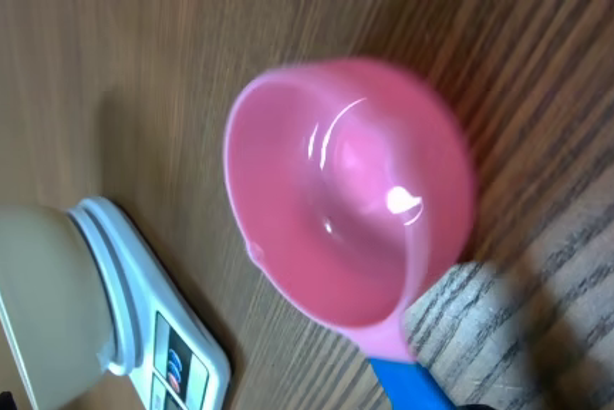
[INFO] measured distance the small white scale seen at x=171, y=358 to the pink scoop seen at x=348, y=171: 20.9 cm
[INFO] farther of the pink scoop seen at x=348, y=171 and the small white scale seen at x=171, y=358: the small white scale
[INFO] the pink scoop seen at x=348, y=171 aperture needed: 7.2 cm
